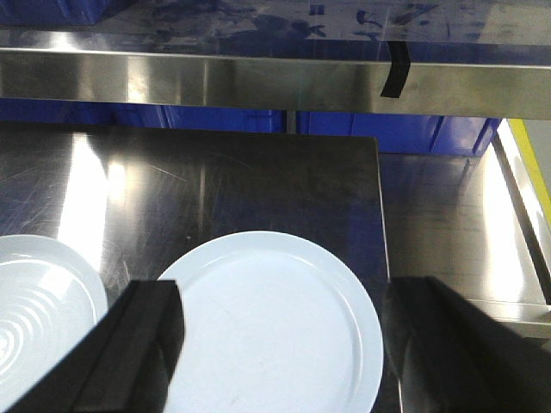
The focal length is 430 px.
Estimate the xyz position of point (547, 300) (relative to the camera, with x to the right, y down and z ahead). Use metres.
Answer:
(0.505, 0.204, 0.792)

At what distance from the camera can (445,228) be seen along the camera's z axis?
925 millimetres

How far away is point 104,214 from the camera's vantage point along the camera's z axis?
0.413 meters

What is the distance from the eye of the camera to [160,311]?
95 mm

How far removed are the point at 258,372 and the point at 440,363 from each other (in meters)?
0.253

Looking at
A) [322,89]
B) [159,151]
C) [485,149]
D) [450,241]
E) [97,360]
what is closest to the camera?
[97,360]

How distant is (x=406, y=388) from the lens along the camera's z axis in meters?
0.092

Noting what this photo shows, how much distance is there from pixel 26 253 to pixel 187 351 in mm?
176

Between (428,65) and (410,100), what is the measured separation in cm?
3.9

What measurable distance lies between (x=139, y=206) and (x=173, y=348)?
0.335 m

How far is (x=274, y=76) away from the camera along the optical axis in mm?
421

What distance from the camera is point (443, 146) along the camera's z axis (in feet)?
3.376

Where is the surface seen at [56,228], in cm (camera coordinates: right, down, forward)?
(-20.4, 3.5, 40.2)

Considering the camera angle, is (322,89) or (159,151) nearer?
(322,89)

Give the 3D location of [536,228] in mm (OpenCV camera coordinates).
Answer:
(536, 77, 875)

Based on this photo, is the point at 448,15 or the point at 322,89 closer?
the point at 322,89

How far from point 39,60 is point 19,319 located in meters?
0.252

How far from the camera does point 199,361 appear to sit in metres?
0.316

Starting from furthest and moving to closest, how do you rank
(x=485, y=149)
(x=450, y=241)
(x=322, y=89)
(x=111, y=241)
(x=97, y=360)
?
(x=485, y=149)
(x=450, y=241)
(x=322, y=89)
(x=111, y=241)
(x=97, y=360)

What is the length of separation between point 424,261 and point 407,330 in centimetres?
83.5

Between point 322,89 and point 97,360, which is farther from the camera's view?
point 322,89

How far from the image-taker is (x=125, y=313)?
0.305 ft

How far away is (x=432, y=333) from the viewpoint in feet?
0.293
